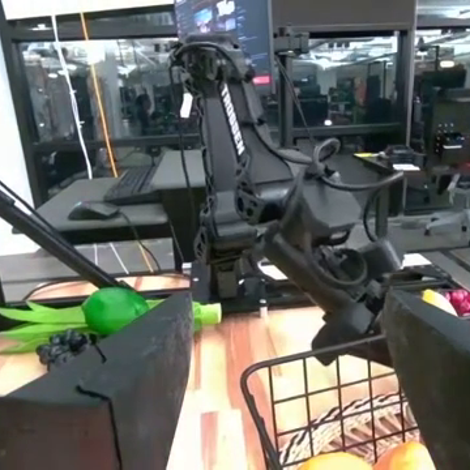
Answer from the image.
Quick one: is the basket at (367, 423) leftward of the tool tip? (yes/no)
no
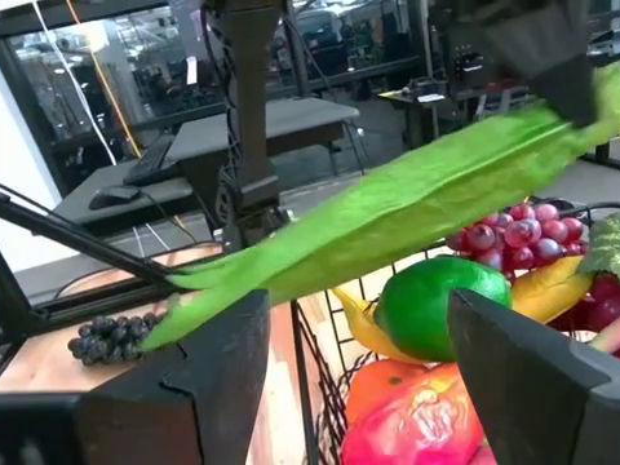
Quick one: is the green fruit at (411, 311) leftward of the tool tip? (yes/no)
no
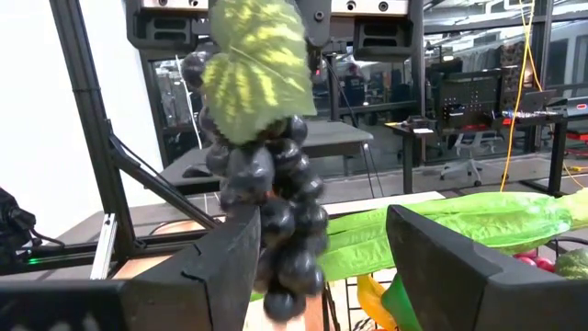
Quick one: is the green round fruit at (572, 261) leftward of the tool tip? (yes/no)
no
